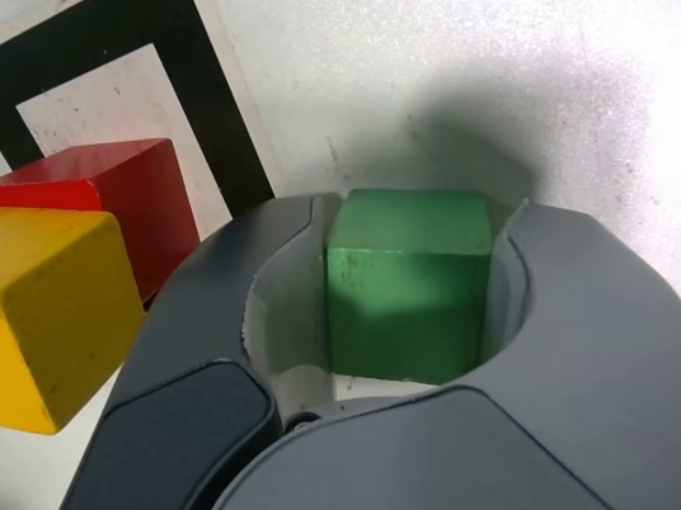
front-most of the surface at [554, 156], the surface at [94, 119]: The surface at [554, 156].
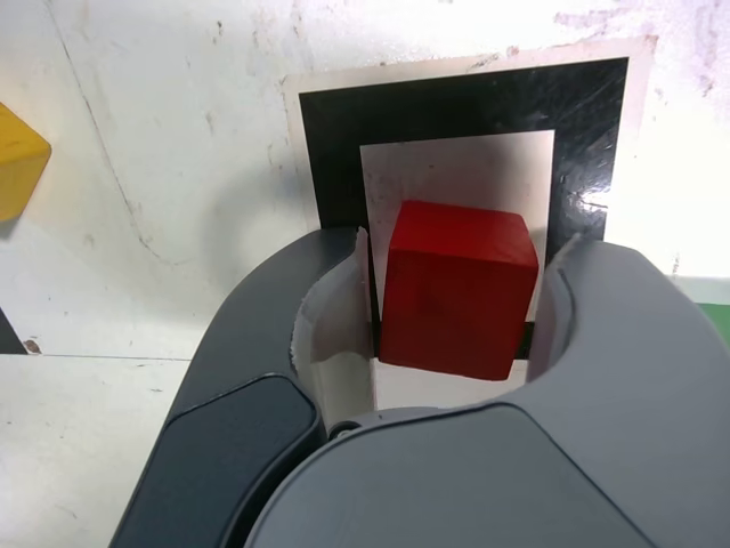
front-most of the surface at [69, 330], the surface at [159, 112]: The surface at [159, 112].
